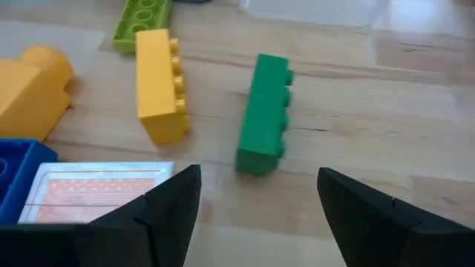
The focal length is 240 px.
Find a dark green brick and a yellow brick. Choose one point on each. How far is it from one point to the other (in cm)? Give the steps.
Dark green brick: pixel (263, 115), depth: about 12.6 cm
Yellow brick: pixel (159, 85), depth: about 13.1 cm
Gap across the image: about 5.8 cm
Depth gap = 13.1 - 12.6 = 0.5 cm
Distance = sqrt(gap across the image^2 + depth gap^2) = sqrt(5.8^2 + 0.5^2) = 5.8 cm
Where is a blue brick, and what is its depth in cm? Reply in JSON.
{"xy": [18, 178], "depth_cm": 11.3}
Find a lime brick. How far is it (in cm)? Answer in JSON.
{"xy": [141, 15], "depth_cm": 19.0}
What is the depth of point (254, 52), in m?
0.189
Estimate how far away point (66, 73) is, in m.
0.154
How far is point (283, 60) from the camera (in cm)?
14.3
